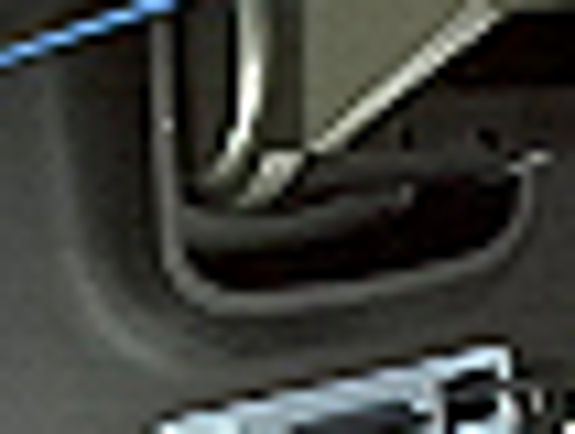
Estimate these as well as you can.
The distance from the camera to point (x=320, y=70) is 0.35 m.
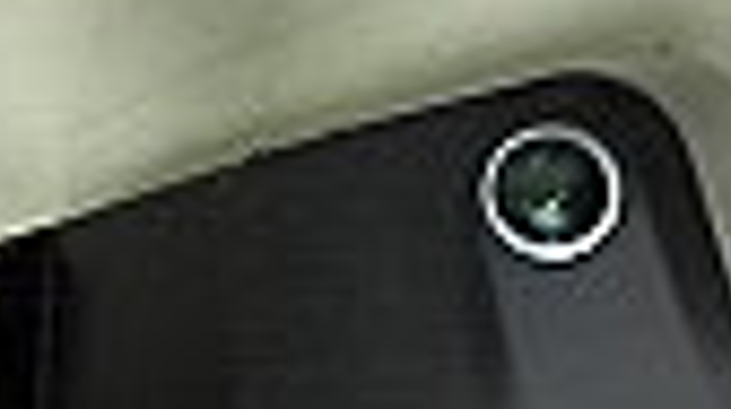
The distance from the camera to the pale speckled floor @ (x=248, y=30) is 0.73 m.
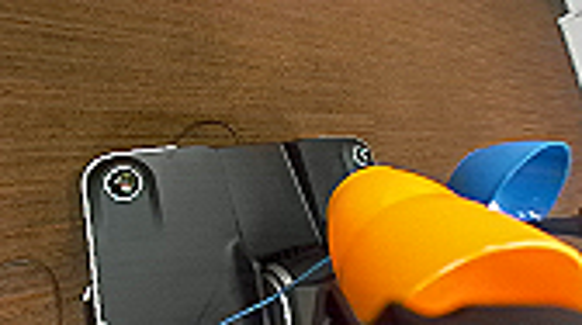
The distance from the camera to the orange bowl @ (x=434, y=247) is 0.12 m.
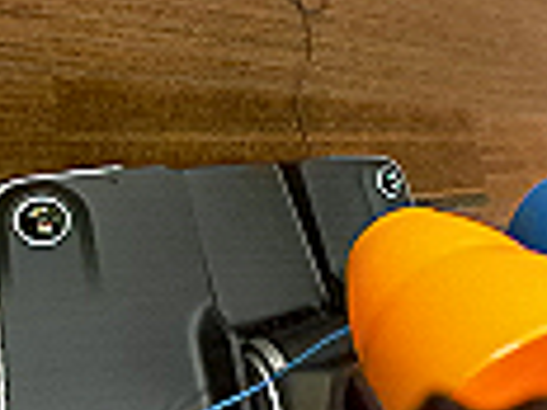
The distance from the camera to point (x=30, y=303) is 0.46 m.
